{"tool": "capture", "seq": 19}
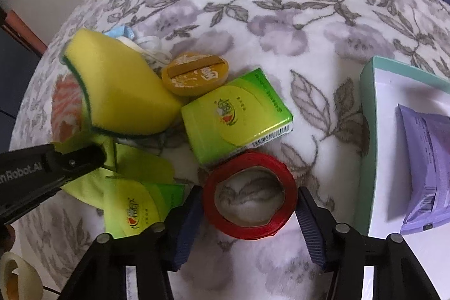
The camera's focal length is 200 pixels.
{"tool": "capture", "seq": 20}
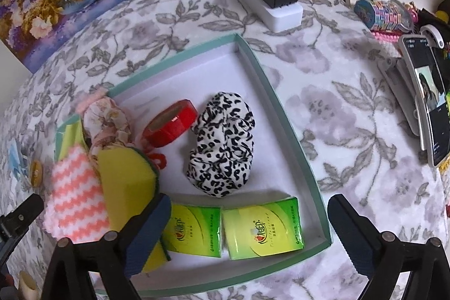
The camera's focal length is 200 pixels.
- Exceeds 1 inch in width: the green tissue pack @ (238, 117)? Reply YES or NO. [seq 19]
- YES
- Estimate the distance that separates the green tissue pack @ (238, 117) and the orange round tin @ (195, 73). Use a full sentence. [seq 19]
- Measured point to point, the green tissue pack @ (238, 117) and the orange round tin @ (195, 73) are 1.9 inches apart.
